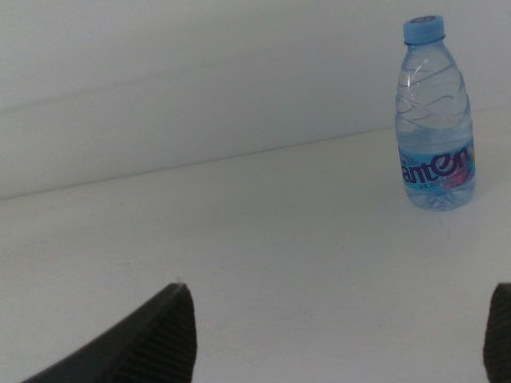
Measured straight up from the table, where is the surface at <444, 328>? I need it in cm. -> 0.0 cm
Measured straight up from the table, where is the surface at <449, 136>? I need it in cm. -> 7.4 cm
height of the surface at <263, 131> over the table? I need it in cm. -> 1.9 cm
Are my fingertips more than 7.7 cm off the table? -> Yes
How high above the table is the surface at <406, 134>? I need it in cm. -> 7.8 cm
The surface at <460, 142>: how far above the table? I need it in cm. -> 6.6 cm
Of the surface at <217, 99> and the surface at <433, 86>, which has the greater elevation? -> The surface at <433, 86>
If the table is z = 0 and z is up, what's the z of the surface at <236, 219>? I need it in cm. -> 0.0 cm
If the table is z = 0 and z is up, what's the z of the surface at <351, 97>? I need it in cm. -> 4.6 cm
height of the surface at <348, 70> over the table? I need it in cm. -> 8.0 cm
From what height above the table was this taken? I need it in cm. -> 25.4 cm
